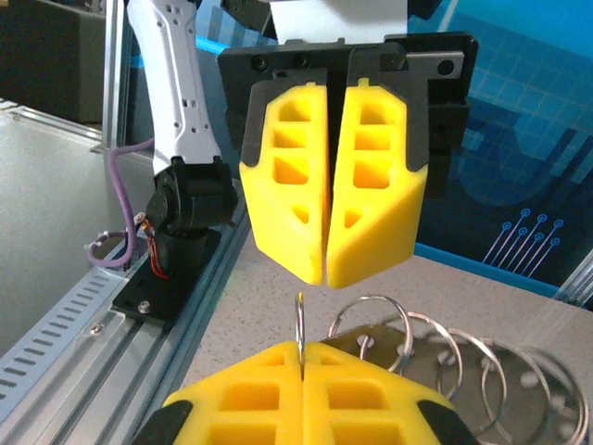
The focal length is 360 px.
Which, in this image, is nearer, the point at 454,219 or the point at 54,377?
the point at 54,377

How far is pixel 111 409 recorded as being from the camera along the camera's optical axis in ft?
0.997

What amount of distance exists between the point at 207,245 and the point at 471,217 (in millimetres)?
533

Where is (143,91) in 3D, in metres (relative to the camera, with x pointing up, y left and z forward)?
(0.256, 0.293, 0.683)

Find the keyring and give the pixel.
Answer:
(300, 321)

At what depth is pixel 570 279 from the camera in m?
0.774

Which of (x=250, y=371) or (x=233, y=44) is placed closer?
(x=250, y=371)

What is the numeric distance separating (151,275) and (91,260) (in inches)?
2.72

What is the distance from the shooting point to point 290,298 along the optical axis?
0.492 meters

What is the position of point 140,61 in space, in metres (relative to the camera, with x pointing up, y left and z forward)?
(0.300, 0.287, 0.656)

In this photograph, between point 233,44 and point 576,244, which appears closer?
point 233,44

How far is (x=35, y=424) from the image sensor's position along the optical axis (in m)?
0.279

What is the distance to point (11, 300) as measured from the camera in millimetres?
361

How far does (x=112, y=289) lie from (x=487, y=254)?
717mm

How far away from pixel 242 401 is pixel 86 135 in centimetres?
79.1

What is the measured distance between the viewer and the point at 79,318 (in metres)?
0.367

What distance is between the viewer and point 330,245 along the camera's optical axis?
9.2 centimetres

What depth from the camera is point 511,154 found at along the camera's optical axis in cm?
67.4
